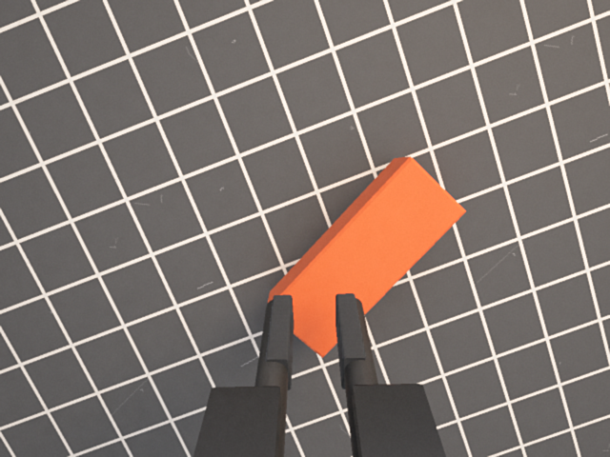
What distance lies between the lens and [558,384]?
0.713 ft

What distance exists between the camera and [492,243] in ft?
0.66

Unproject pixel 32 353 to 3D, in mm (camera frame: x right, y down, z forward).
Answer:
(-161, 74, 205)

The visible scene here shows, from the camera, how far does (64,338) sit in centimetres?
20.4

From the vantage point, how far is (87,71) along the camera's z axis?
0.18 m

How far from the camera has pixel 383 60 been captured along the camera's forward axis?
18.3 cm

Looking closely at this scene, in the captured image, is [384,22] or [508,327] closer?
[384,22]

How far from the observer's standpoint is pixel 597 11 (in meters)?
0.18

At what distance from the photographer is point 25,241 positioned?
0.636 feet

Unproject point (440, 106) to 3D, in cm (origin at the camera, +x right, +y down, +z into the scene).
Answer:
(7.4, -6.6, 18.8)

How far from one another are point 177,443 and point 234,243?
13.4 centimetres

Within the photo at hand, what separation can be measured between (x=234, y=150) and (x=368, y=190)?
7.5cm

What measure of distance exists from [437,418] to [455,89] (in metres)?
0.20

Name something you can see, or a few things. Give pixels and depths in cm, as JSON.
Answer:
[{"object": "block", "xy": [367, 248], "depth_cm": 16.8}]

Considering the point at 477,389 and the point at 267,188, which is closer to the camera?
the point at 267,188

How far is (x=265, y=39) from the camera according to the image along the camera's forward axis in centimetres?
18.0

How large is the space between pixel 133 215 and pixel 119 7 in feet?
0.35
